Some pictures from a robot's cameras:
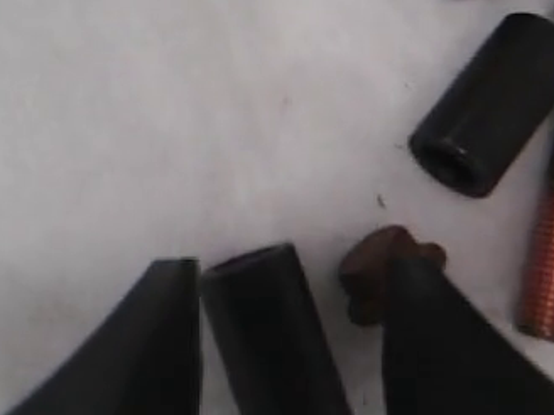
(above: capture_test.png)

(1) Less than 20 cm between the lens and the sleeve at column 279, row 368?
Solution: yes
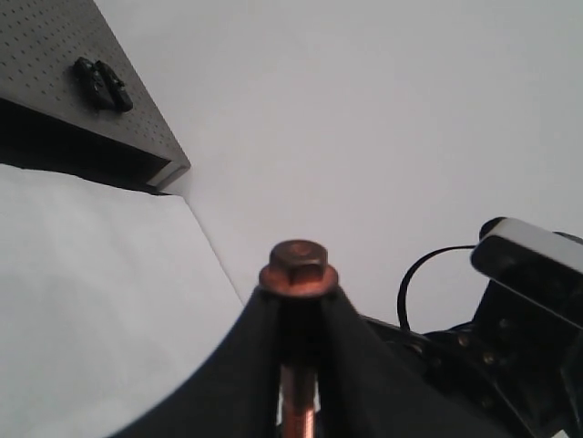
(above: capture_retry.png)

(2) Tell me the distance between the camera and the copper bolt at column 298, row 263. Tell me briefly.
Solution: Roughly 10.4 cm.
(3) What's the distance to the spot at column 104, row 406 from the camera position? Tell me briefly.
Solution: Estimated at 43.7 cm.
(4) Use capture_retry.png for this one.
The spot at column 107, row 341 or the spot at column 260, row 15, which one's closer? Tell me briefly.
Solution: Should be the spot at column 107, row 341.
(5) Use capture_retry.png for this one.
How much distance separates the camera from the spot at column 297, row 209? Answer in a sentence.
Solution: It's roughly 80.3 cm from the lens.
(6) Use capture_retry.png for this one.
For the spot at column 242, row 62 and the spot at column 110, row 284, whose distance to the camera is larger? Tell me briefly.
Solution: Looks like the spot at column 242, row 62.
